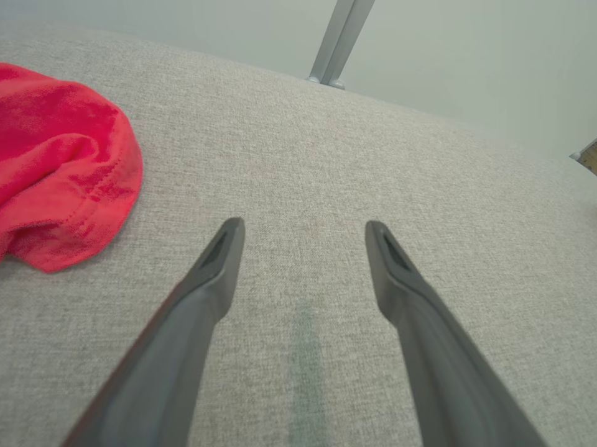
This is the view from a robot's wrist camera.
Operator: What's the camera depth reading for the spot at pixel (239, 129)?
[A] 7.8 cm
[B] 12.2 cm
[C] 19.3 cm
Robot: C
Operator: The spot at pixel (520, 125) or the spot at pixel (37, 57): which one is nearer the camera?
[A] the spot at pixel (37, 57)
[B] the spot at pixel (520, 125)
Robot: A
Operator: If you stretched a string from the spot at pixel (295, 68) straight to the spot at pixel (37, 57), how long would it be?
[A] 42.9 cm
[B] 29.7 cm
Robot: A
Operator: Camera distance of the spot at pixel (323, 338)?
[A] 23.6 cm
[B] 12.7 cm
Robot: B
